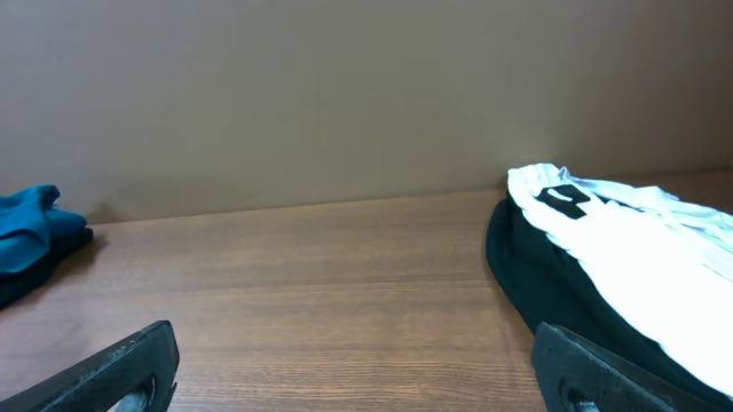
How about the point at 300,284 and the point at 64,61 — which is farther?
the point at 64,61

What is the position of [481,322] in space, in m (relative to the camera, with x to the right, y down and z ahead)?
(0.113, 0.112, 0.353)

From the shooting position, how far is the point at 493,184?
2.014ft

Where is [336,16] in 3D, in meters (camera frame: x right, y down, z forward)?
(-0.037, -0.260, 0.509)

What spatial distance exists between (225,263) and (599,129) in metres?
0.586

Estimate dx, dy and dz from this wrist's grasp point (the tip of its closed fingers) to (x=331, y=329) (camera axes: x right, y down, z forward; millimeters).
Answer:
(-31, 90, 278)

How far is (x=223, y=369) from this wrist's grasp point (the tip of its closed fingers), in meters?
0.305

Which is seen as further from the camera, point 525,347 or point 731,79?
point 731,79

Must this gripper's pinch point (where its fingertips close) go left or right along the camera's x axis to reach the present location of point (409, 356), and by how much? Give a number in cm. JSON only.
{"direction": "right", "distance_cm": 4.1}

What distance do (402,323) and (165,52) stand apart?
1.689ft

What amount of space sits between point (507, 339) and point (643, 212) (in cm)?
24.4

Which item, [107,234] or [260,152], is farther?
[107,234]

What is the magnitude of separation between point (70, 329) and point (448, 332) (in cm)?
43.4

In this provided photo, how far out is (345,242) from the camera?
1.727 feet

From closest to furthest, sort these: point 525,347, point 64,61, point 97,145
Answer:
point 525,347 < point 64,61 < point 97,145

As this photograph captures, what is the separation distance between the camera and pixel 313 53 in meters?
0.536

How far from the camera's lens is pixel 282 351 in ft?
1.159

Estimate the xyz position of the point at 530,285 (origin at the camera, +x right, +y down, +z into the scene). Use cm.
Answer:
(16.9, 8.1, 37.2)

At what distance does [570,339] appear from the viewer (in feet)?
0.266

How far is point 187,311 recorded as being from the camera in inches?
17.00

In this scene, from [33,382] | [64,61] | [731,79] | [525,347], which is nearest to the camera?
[525,347]

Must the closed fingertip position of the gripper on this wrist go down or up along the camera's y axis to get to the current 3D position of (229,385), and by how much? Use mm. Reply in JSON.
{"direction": "down", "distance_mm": 125}

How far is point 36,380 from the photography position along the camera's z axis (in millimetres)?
365

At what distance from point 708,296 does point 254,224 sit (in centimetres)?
56.5

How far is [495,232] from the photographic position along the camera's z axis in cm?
47.3

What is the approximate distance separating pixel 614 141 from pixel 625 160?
1.64 inches

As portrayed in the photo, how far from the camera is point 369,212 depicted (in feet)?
1.967
